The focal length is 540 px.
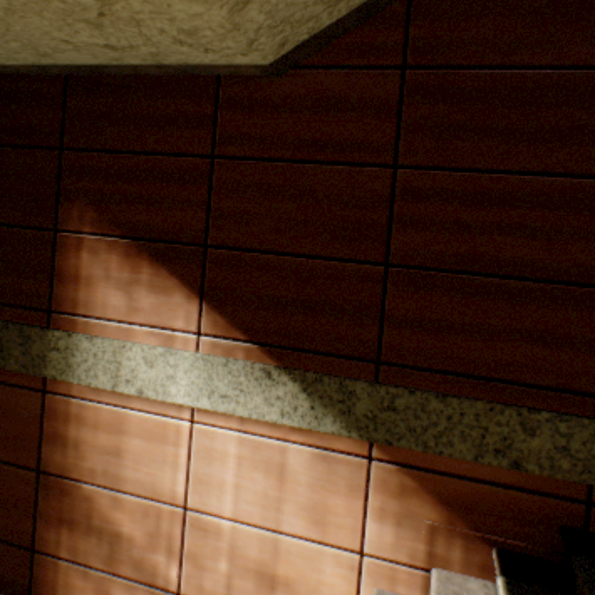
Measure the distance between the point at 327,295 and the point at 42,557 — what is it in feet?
8.08

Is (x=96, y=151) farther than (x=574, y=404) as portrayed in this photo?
Yes

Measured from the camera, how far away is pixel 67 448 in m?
3.37

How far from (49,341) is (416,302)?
7.19 feet

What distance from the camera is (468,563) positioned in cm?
288

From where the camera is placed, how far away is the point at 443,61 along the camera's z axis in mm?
2554

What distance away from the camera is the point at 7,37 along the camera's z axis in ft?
7.75

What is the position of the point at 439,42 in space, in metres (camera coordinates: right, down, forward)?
(0.70, -1.27, 2.54)

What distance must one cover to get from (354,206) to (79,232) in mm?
1669

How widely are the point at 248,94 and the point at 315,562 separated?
8.30 feet

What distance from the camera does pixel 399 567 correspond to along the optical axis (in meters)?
2.96

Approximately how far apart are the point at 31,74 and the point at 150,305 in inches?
64.4

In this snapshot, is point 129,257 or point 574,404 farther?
point 129,257

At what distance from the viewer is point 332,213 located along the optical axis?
9.15ft

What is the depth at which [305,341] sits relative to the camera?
2.92 metres

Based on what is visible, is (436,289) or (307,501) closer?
(436,289)

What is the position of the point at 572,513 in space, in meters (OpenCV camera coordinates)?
(1.27, 0.97, 2.72)

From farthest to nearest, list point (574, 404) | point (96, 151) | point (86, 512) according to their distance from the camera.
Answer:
point (86, 512)
point (96, 151)
point (574, 404)

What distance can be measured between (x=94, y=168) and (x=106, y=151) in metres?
0.13

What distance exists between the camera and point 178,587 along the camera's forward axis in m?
3.30

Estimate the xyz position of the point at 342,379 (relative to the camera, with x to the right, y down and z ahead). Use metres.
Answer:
(0.22, 0.40, 2.87)

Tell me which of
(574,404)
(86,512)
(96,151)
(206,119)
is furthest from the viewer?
(86,512)

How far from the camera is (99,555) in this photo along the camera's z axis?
3408 mm
